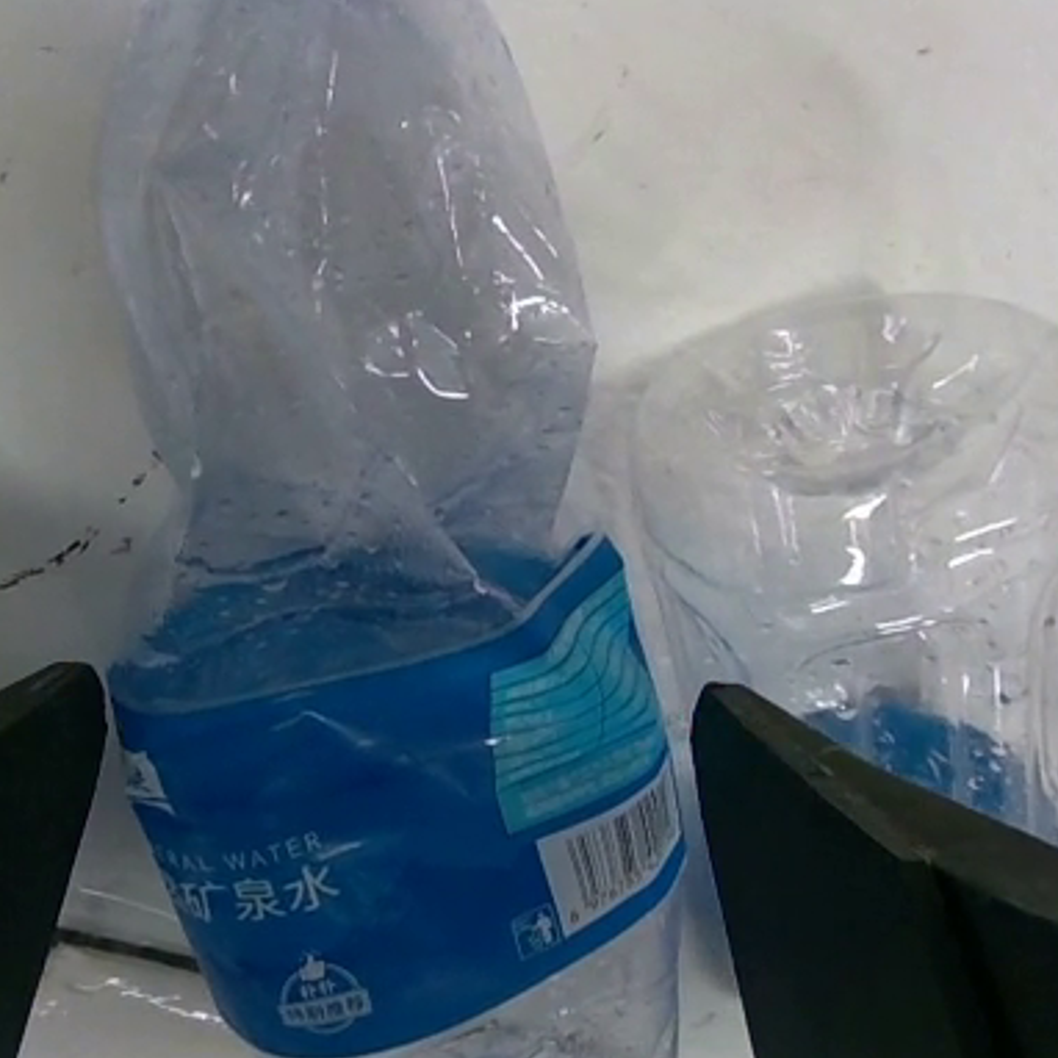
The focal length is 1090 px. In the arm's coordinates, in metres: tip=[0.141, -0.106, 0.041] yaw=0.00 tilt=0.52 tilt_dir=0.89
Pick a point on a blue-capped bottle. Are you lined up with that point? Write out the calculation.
Blue-capped bottle: at (400, 785)
Spot straight below the gripper: (390, 696)
Gap right in the image ~ -0.001 m
Gap up in the image ~ -0.010 m
Image right, in the arm's axes = (cos(yaw), sin(yaw)) = (cos(0.00), sin(0.00)) = (1.000, 0.000)
Image up, in the arm's axes = (-sin(yaw), cos(yaw)) = (0.000, 1.000)
Move = gap right * image right + gap up * image up = -0.001 * (1.000, 0.000) + (-0.010) * (0.000, 1.000) = (-0.001, -0.010) m
New position = tip + move = (0.141, -0.106) + (-0.001, -0.010) = (0.140, -0.116) m
Length of the move = sqrt((-0.001)**2 + (-0.010)**2) = 0.010 m
Lined up (within 0.02 m)? 0.010 < 0.02, so yes
